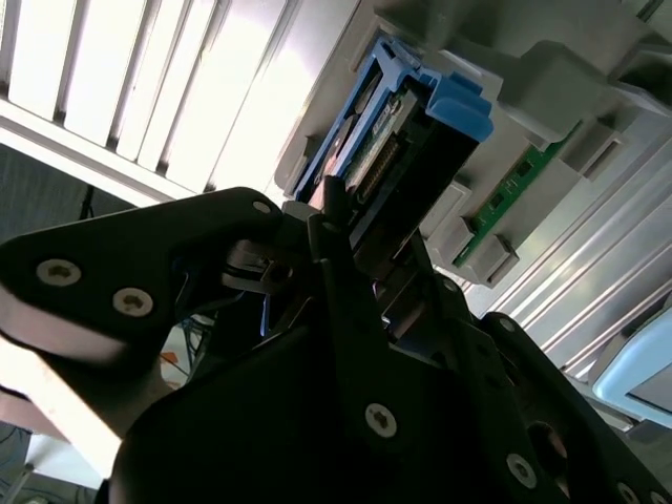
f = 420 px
the spot at pixel (93, 183) or the spot at pixel (641, 55) nearer camera: The spot at pixel (641, 55)
closer to camera (the spot at pixel (291, 95) vs the spot at pixel (96, 194)): The spot at pixel (291, 95)
the spot at pixel (80, 105) depth from viewpoint: 303 millimeters
line length the spot at pixel (291, 95) to the spot at pixel (647, 55): 232 millimeters
point-to-point distance the spot at pixel (96, 194)–the spot at pixel (324, 71): 1209 millimeters
sensor-to-spot at pixel (324, 71) distance: 285 millimeters
spatial distance the spot at pixel (93, 183) to the spot at pixel (80, 105): 61 millimeters
camera depth of the spot at pixel (647, 55): 261 millimeters
